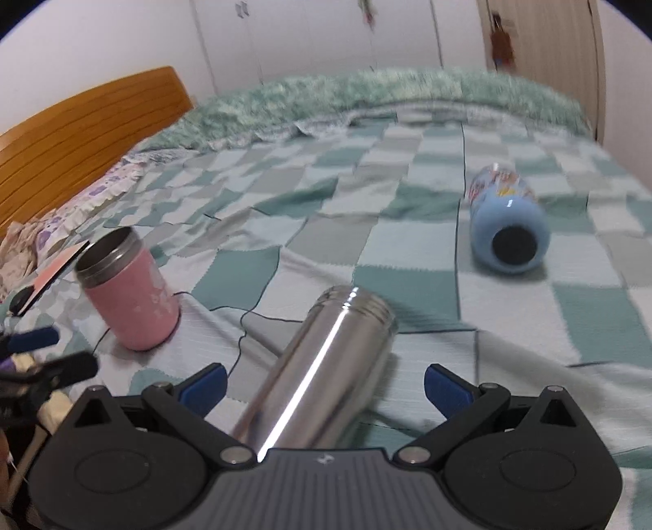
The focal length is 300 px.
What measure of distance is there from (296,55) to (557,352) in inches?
90.89

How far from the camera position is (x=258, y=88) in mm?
1023

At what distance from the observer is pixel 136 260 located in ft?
0.780

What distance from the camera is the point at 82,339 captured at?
0.285m

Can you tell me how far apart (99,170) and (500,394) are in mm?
1764

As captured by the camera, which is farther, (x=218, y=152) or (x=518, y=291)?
(x=218, y=152)

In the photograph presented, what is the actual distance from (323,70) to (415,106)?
4.713ft

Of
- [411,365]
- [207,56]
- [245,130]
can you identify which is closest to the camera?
[411,365]

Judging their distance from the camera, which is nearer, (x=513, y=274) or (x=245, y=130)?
(x=513, y=274)

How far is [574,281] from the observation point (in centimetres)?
23.1

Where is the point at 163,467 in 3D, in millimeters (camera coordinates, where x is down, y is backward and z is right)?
(35, -48, -34)

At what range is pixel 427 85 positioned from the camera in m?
0.716

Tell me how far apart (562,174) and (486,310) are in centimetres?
39.5

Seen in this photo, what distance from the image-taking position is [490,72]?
75.0cm

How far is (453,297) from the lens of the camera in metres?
0.252

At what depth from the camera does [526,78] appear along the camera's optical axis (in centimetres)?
126.0

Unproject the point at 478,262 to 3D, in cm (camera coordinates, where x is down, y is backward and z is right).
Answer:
(-3.2, -28.2, 15.1)
